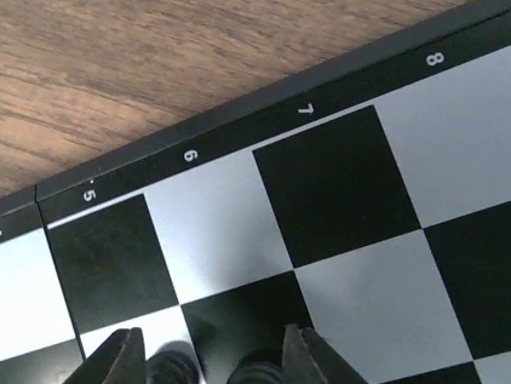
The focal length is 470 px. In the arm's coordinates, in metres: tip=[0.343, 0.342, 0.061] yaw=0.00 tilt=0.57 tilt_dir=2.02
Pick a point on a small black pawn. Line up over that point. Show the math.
Small black pawn: at (172, 371)
Spot straight below the gripper: (241, 328)
Error right in the picture ≈ -0.016 m
Error up in the picture ≈ -0.011 m
Picture right, in the arm's axes = (cos(yaw), sin(yaw)) = (cos(0.00), sin(0.00)) = (1.000, 0.000)
Picture up, in the arm's axes = (-sin(yaw), cos(yaw)) = (0.000, 1.000)
Move = error right * picture right + error up * picture up = -0.016 * (1.000, 0.000) + (-0.011) * (0.000, 1.000) = (-0.016, -0.011) m
Goal = tip + move = (0.343, 0.342) + (-0.016, -0.011) = (0.327, 0.331) m
Length of the move = sqrt((-0.016)^2 + (-0.011)^2) = 0.019 m
Lined up already (within 0.02 m)? 0.019 < 0.02, so yes
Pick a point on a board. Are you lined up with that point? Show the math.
Board: at (392, 199)
Spot straight below the gripper: (241, 328)
Error right in the picture ≈ 0.037 m
Error up in the picture ≈ 0.032 m
Picture right, in the arm's axes = (cos(yaw), sin(yaw)) = (cos(0.00), sin(0.00)) = (1.000, 0.000)
Picture up, in the arm's axes = (-sin(yaw), cos(yaw)) = (0.000, 1.000)
Move = error right * picture right + error up * picture up = 0.037 * (1.000, 0.000) + 0.032 * (0.000, 1.000) = (0.037, 0.032) m
Goal = tip + move = (0.343, 0.342) + (0.037, 0.032) = (0.380, 0.374) m
Length of the move = sqrt(0.037^2 + 0.032^2) = 0.049 m
Lined up (within 0.02 m)? 0.049 >= 0.02, so no
